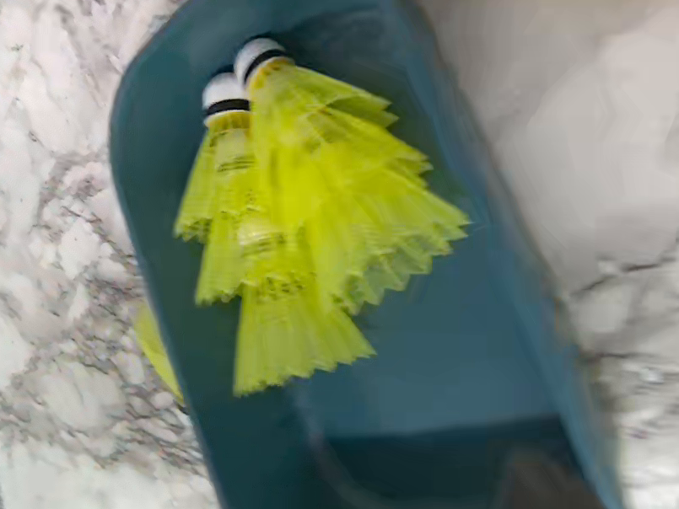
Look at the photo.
Input: What distance is there between the spot at (166, 309) and the spot at (380, 151), in mm? Roughly is fine. Write numbers in words.
Output: One hundred twenty-four millimetres.
Input: Checking: how far is the spot at (166, 309) from my camera right now, in mm? Roughly is fine. Write numbers in words.
Output: Two hundred sixty-four millimetres.
Input: In this photo, does the spot at (344, 411) lie less than 100 millimetres from the point the shot was taken from? Answer yes or no.
Output: No.
Input: How far apart are the spot at (176, 423) and the spot at (344, 411) in real space, point to point, in mm? Roughly is fine. Write numbers in words.
Output: One hundred forty-two millimetres.
Input: How far is the spot at (380, 151) from me, looking through this camera, in mm? Roughly is fine. Write numbers in words.
Output: Two hundred nineteen millimetres.
Input: distance camera the spot at (487, 282)
(in mm) Roughly is fine. Write numbers in words.
Output: Two hundred fifty-one millimetres.
Input: Estimate depth: the spot at (365, 183). (in mm) Roughly is fine. Write numbers in words.
Output: Two hundred sixteen millimetres.
